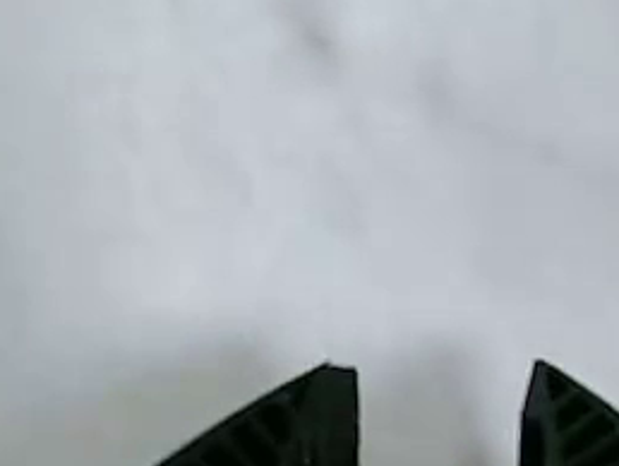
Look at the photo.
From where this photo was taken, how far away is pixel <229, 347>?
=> about 14.4 centimetres
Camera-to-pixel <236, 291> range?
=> about 14.4 centimetres
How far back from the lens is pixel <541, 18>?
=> about 13.7 centimetres
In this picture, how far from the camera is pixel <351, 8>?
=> about 14.4 centimetres
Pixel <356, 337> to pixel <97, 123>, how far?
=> about 4.7 centimetres
